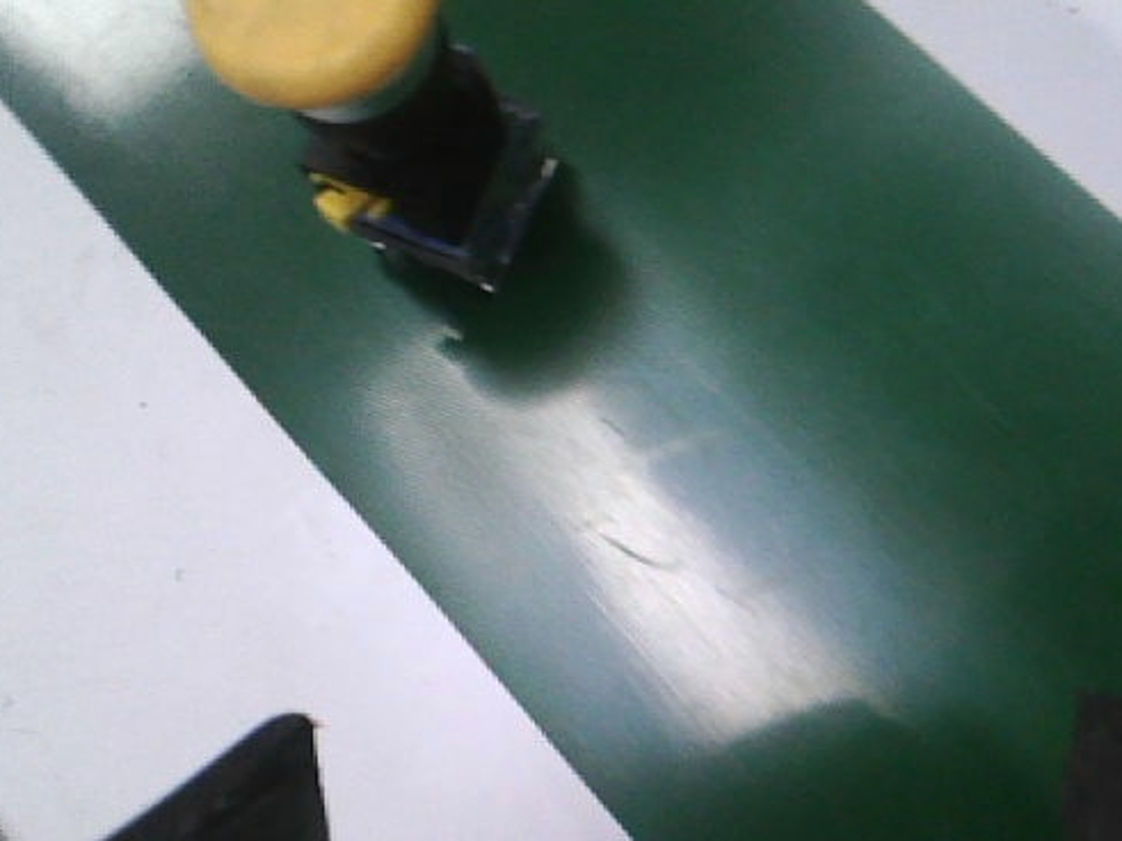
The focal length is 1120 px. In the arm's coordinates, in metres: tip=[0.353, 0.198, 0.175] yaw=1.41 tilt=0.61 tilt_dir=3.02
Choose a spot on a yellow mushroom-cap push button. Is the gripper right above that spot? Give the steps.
Yellow mushroom-cap push button: at (426, 163)
Going straight down, the gripper lands at: (732, 786)
Offset right in the picture ≈ -0.048 m
Offset up in the picture ≈ 0.104 m
Picture right, in the arm's axes = (cos(yaw), sin(yaw)) = (cos(1.41), sin(1.41)) = (0.160, 0.987)
Picture up, in the arm's axes = (-sin(yaw), cos(yaw)) = (-0.987, 0.160)
Move = offset right × picture right + offset up × picture up = -0.048 × (0.160, 0.987) + 0.104 × (-0.987, 0.160) = (-0.110, -0.031) m
New position = tip + move = (0.353, 0.198) + (-0.110, -0.031) = (0.243, 0.167) m
Distance to move = √((-0.110)² + (-0.031)²) = 0.114 m
Lined up (within 0.02 m)? 0.114 ≥ 0.02, so no
